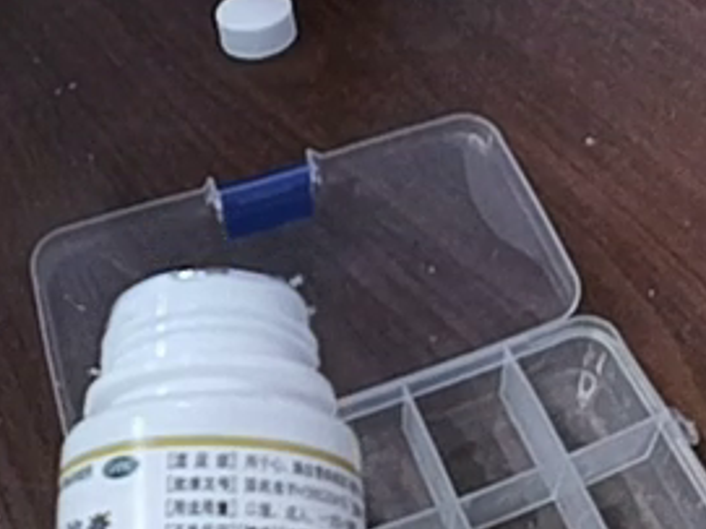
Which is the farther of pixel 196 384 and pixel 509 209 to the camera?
pixel 509 209

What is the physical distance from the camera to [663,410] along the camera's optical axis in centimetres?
18.9

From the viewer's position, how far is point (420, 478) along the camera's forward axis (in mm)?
194

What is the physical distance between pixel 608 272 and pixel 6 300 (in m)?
0.170

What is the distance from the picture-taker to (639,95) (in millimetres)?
281

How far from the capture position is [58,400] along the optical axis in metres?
0.221

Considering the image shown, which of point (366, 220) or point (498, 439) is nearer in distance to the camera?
point (498, 439)

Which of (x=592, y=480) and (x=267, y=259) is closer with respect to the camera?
(x=592, y=480)

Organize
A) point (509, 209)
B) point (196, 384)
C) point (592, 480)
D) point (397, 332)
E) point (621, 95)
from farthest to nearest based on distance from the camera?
point (621, 95) > point (509, 209) > point (397, 332) > point (592, 480) > point (196, 384)

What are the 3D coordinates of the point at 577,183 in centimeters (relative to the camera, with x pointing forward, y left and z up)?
(25.8, -6.7, 2.3)

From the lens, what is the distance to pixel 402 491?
0.192 metres

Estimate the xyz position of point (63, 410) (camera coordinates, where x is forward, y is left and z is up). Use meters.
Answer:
(0.217, 0.073, -0.039)

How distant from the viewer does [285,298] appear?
0.100m

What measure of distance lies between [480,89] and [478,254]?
7.2 cm

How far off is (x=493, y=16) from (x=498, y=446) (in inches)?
6.91

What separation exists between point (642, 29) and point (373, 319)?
15.7cm

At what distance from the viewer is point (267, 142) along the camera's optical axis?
28.2 centimetres

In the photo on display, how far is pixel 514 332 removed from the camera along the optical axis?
0.739 ft

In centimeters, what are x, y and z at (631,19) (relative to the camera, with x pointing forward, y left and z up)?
(30.8, -10.5, 8.7)

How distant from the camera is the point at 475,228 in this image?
0.820ft

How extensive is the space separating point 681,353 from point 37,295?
0.574 feet

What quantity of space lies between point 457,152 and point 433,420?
96mm

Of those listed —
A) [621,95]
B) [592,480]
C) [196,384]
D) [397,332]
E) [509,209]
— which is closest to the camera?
[196,384]
